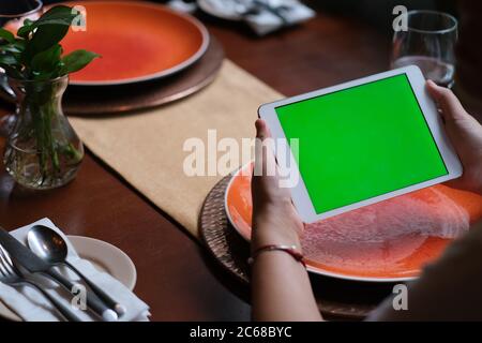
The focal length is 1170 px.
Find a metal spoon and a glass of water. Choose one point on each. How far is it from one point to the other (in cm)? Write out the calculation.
Metal spoon: at (59, 255), depth ≈ 137.4 cm
Glass of water: at (427, 45), depth ≈ 174.8 cm
Gap in the image plane ≈ 56.9 cm
Depth gap = 174.8 − 137.4 = 37.4 cm
Distance = √(gap in the image plane² + depth gap²) = √(56.9² + 37.4²) = 68.1 cm
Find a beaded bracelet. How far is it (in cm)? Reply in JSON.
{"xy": [279, 248], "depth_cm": 131.0}
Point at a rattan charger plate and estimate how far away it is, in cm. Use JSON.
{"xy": [238, 266], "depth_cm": 138.5}
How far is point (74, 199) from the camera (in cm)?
152.3
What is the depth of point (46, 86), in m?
1.483
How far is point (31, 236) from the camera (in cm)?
140.7
